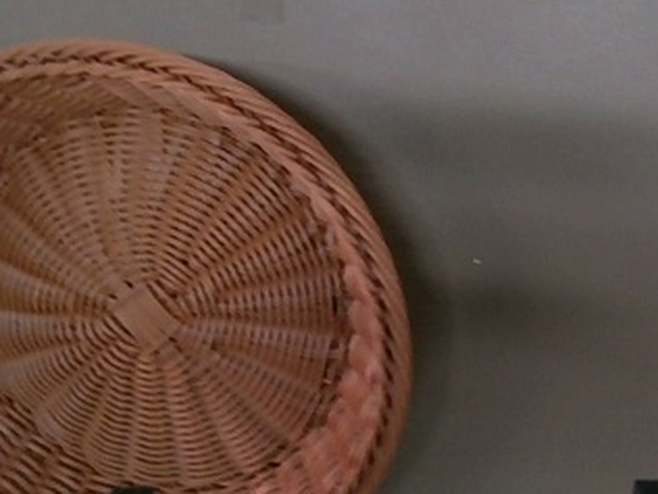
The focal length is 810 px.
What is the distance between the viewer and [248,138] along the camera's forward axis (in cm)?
42.2

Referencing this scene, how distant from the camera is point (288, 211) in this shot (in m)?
0.43

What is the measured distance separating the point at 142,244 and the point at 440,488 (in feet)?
0.70

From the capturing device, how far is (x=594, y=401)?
0.42 metres

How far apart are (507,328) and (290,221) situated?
127 mm

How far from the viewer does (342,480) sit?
0.41 meters

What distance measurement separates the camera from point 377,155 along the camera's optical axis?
41.7 cm

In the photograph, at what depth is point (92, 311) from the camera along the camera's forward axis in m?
0.47

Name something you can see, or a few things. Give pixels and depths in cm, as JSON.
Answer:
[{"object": "basket", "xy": [121, 313], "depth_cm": 46.6}]

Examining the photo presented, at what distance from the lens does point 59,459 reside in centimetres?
50.4

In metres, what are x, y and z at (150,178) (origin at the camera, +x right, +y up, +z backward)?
(-0.092, 0.037, -0.441)

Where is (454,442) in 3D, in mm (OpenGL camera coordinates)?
(71, -109, -451)

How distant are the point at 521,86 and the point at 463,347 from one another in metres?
0.14

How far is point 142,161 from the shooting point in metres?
0.44

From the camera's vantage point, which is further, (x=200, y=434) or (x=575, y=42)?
(x=200, y=434)

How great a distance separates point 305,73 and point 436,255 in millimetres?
116

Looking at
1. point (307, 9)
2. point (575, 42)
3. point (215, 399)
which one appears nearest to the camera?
point (575, 42)

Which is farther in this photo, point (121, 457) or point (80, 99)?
point (121, 457)
